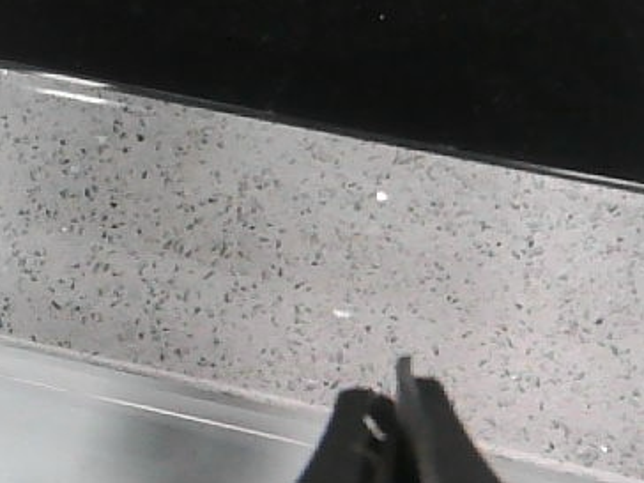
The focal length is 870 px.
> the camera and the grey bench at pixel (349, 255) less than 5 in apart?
No
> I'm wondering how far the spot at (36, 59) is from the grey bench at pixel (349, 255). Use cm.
12.1 cm
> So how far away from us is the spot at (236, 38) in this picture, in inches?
11.2 in
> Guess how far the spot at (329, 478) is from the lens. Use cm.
8.9 cm
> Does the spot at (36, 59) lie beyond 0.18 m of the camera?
Yes
